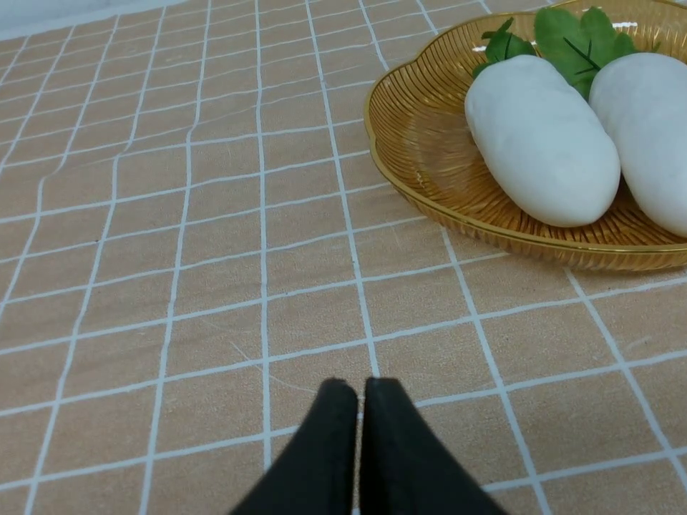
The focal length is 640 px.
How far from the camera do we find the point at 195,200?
390 mm

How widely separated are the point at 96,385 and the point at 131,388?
17 millimetres

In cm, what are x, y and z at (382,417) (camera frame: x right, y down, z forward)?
(0.6, 2.4, 9.8)

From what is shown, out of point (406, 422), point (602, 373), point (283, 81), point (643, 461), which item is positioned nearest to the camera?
point (406, 422)

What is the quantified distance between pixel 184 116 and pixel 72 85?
142 millimetres

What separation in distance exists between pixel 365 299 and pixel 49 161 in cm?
27.8

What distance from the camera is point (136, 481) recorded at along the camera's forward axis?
25.1 cm

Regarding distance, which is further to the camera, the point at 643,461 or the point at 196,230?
the point at 196,230

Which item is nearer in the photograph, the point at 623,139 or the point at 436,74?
the point at 623,139

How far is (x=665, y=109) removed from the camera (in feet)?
0.941

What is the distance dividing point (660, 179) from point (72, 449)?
10.68 inches

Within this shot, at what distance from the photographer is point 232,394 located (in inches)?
10.84

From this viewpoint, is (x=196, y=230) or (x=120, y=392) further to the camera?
(x=196, y=230)

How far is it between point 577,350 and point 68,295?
254 millimetres

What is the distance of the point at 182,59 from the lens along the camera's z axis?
1.811 feet

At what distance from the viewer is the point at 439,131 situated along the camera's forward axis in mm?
398

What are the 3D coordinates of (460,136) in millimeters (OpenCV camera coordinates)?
(71, -73, 391)

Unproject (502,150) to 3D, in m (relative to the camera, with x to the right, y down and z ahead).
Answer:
(0.076, -0.051, 0.311)

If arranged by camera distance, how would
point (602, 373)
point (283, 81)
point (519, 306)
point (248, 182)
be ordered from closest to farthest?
point (602, 373)
point (519, 306)
point (248, 182)
point (283, 81)

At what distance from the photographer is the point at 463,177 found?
0.361m

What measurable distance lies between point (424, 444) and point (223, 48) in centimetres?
51.9

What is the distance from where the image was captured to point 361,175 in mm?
383

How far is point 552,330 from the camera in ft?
0.893
